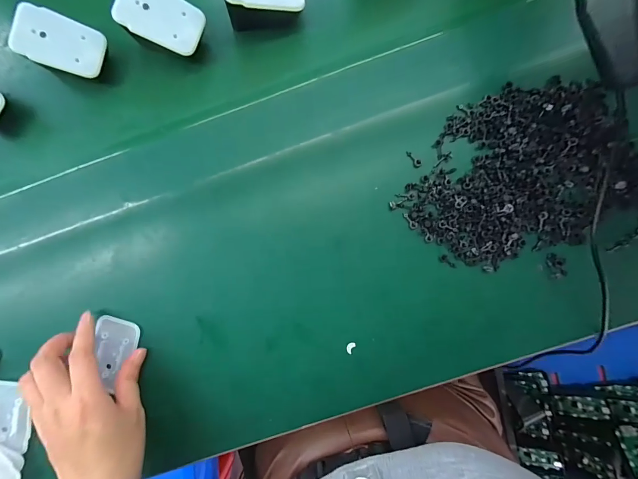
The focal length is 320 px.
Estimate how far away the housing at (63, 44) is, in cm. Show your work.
Endpoints: (11, 25), (105, 56)
Actual span ≈ 8.4 cm
Span in pixels = √((105 − 11)² + (56 − 25)²) = 99 px
Depth = focal length × actual span / span in pixels = 320 × 8.4 / 99 = 27.2 cm
